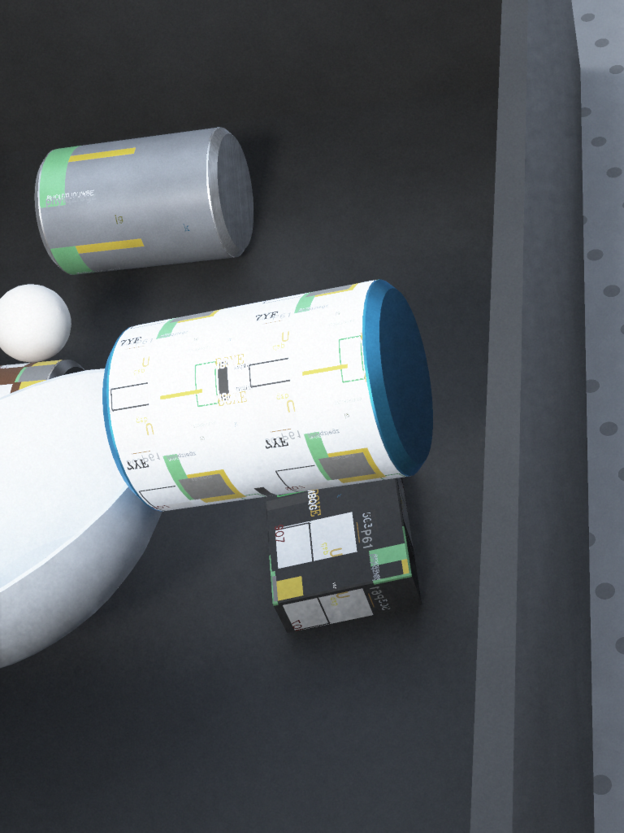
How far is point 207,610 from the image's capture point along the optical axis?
684mm

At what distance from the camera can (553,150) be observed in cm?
63.1

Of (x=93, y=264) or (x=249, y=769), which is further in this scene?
(x=93, y=264)

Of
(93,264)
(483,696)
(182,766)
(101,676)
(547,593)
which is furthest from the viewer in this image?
(93,264)

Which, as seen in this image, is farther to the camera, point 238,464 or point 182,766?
point 182,766

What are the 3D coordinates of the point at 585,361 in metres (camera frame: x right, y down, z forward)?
(0.138, -0.028, 0.725)

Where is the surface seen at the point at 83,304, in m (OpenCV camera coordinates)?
(-0.135, -0.066, 0.848)

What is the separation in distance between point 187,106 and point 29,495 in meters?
0.335

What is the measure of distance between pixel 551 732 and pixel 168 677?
25.9 centimetres

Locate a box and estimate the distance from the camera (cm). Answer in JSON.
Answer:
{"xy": [340, 553], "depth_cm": 65.3}

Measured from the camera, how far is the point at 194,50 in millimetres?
884

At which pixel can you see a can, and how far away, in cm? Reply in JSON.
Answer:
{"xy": [270, 398], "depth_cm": 51.1}

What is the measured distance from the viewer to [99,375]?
667 mm

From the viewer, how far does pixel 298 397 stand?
0.507 m

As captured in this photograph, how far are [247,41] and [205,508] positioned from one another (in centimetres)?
31.3

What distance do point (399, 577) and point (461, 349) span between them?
160mm

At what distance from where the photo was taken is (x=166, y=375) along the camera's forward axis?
527 mm

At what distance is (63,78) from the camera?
912 millimetres

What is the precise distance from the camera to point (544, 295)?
53.9cm
